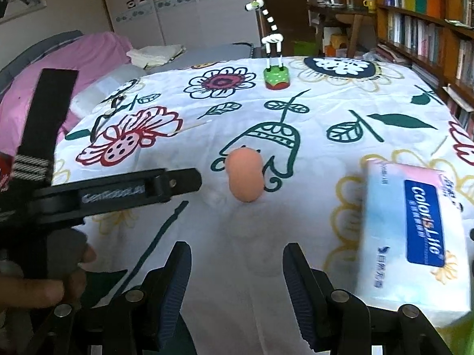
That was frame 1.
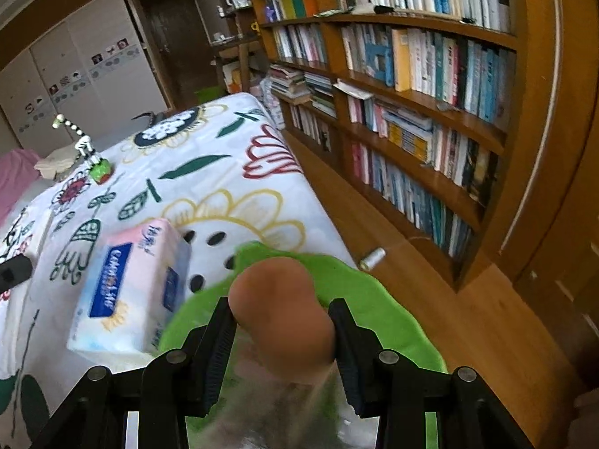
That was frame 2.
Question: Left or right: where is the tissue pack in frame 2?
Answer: left

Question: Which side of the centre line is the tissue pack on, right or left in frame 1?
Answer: right

